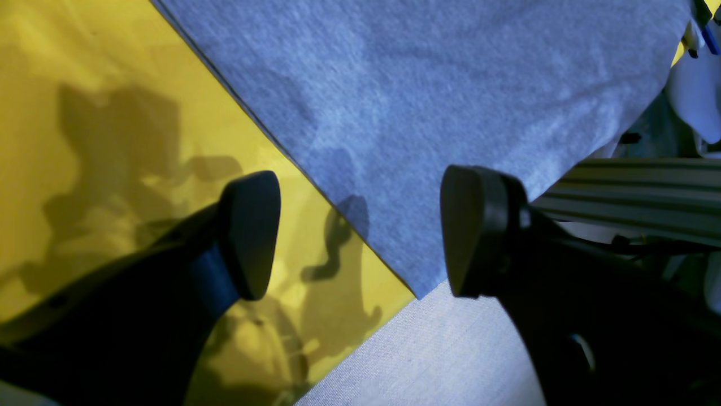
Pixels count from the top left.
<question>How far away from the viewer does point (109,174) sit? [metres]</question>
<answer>About 0.154 m.</answer>
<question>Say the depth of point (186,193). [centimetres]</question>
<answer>About 16.6 cm.</answer>
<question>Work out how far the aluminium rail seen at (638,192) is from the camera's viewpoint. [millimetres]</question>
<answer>About 304 mm.</answer>
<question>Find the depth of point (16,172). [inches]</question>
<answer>About 5.6 in.</answer>
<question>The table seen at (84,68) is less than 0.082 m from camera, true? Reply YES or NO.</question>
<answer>NO.</answer>
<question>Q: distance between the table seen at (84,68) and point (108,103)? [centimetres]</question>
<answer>About 1.7 cm.</answer>
